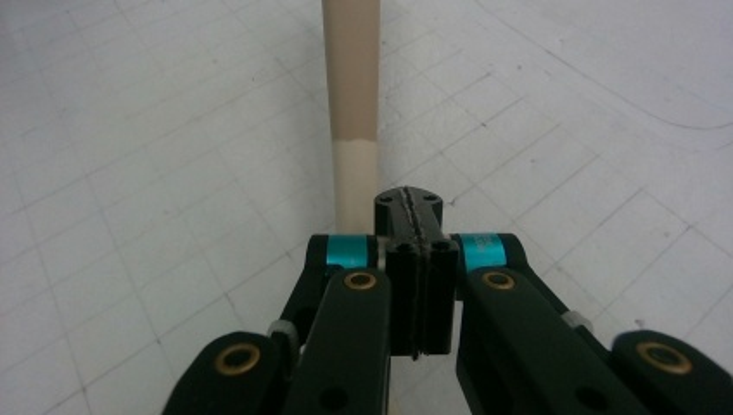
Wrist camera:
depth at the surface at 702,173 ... 14.1 centimetres
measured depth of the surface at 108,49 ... 19.0 centimetres
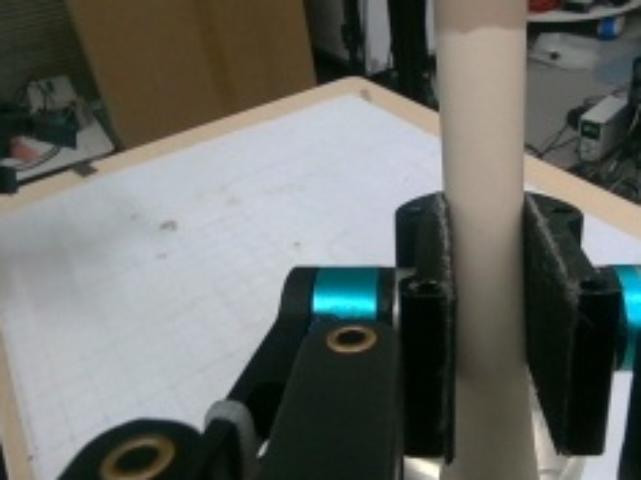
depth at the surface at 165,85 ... 218.5 centimetres
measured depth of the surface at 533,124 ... 212.8 centimetres
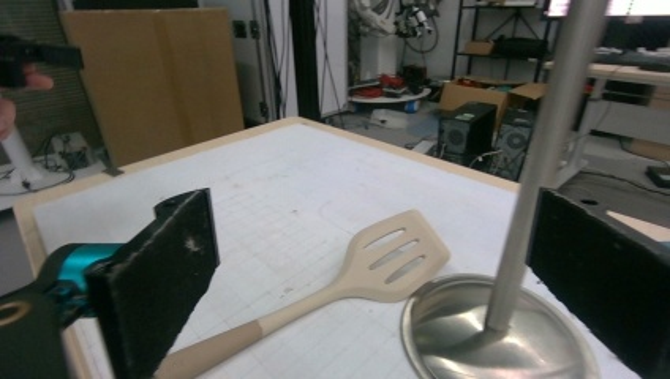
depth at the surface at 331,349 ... 28.0 centimetres
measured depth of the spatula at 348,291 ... 32.7 centimetres
